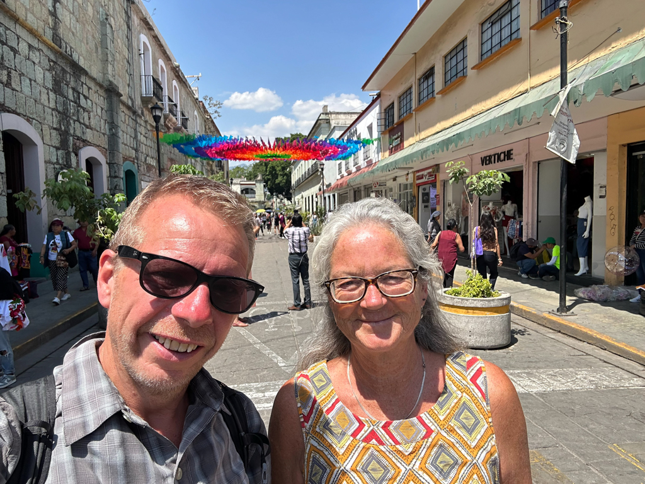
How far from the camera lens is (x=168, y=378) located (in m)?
1.05

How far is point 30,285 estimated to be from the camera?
8.12 m

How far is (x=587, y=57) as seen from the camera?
24.5 ft

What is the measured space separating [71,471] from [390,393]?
3.37 feet

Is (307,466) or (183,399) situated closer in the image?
(183,399)

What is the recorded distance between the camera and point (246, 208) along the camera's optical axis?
4.16 feet

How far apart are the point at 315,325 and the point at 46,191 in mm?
6805

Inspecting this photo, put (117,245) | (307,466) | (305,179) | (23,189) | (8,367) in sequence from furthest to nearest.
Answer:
(305,179) → (23,189) → (8,367) → (307,466) → (117,245)

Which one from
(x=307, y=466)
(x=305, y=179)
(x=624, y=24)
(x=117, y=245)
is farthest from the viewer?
(x=305, y=179)

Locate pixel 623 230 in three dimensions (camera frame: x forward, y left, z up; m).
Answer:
(8.16, -5.96, 0.22)

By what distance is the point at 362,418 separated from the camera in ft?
4.82

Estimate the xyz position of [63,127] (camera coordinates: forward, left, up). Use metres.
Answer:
(10.23, 6.43, 2.84)

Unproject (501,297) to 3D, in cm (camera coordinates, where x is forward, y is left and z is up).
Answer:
(520, -225, -70)

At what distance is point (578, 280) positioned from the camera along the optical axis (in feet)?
29.8

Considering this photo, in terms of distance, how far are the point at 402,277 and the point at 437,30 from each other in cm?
1457

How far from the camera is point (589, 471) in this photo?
2721mm

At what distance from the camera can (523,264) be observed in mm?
10133

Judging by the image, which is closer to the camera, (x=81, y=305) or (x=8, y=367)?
(x=8, y=367)

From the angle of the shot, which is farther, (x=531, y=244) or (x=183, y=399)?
(x=531, y=244)

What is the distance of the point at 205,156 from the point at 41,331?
14.1m

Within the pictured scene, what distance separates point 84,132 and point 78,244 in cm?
426

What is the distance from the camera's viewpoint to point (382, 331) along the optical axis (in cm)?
146

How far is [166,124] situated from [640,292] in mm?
18933
